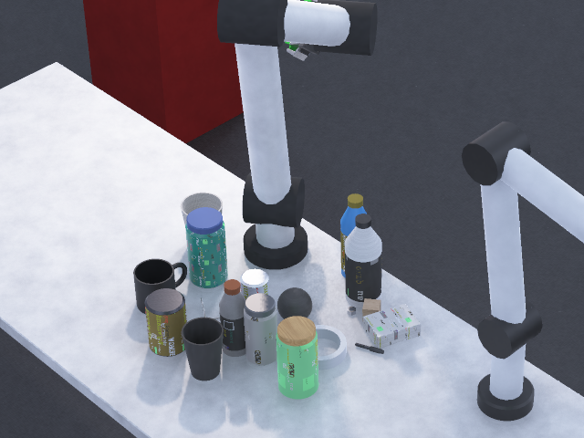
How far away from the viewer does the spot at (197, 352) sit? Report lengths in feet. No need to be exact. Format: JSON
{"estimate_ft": 10}
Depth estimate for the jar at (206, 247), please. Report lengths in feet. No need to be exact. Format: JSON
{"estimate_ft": 11}
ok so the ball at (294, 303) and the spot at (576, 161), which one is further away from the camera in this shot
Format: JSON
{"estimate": "spot at (576, 161)"}
